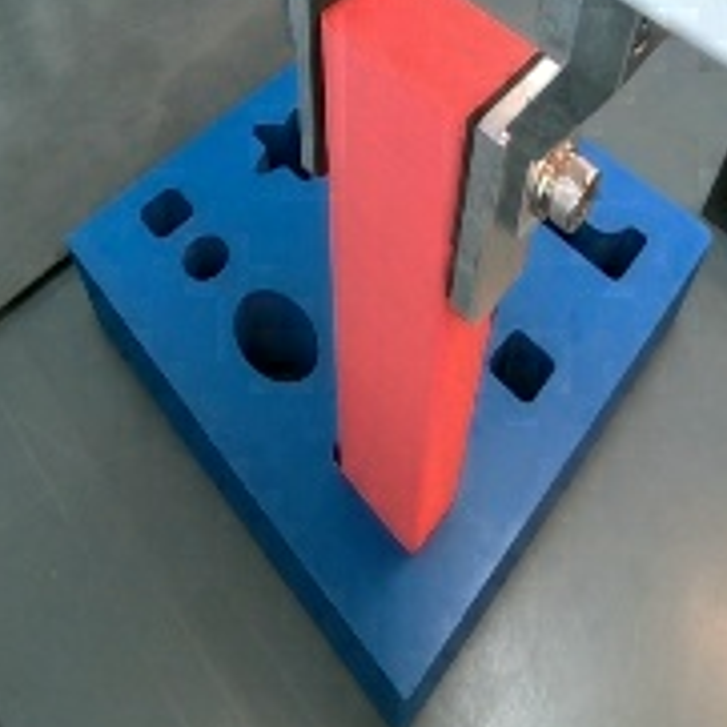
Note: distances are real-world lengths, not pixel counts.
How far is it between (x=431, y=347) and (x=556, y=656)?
16.0 centimetres

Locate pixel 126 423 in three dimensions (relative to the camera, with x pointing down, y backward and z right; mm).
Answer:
(23, -319, -120)

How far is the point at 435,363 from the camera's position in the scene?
159 mm

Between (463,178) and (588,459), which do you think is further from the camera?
(588,459)

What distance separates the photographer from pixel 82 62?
0.36m

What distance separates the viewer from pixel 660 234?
1.003 ft

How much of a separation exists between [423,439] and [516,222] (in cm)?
7.4

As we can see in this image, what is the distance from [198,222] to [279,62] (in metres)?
0.16

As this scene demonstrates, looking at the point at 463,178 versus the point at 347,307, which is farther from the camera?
the point at 347,307

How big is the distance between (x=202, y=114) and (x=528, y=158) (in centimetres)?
32.9

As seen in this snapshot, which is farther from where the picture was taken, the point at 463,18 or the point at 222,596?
the point at 222,596

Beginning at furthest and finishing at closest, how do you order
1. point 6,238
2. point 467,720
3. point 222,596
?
point 6,238 → point 222,596 → point 467,720

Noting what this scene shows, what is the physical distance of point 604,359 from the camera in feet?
0.90

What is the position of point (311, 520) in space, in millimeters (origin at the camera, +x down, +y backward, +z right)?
(45, -241, -20)

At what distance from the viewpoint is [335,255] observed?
0.17 meters

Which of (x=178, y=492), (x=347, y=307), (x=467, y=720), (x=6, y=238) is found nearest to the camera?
(x=347, y=307)

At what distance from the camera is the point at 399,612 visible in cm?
22.6

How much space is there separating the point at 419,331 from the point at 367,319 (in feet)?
0.07

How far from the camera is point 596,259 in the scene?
32.2cm

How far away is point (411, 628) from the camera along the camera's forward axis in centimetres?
22.3

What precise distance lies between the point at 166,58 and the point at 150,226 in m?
0.11

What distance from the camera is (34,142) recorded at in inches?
13.66

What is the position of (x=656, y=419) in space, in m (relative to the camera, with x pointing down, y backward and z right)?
(0.021, -0.317, 0.148)
